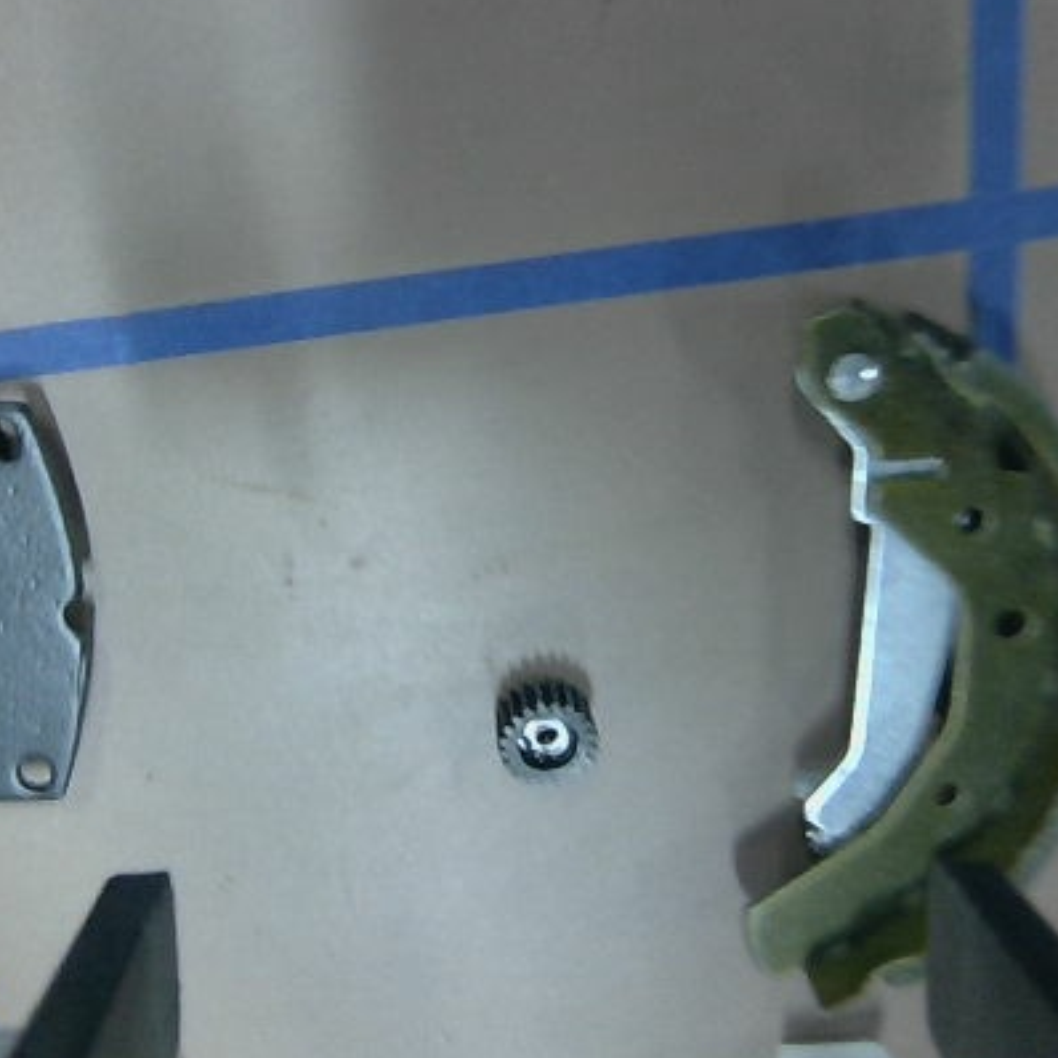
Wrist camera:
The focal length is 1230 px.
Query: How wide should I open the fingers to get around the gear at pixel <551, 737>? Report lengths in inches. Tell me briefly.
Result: To fit around the gear at pixel <551, 737>, the fingers should spread 0.8 inches.
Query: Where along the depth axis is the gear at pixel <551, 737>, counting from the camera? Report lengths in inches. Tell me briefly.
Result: In camera coordinates, the gear at pixel <551, 737> has a depth of 10.6 inches.
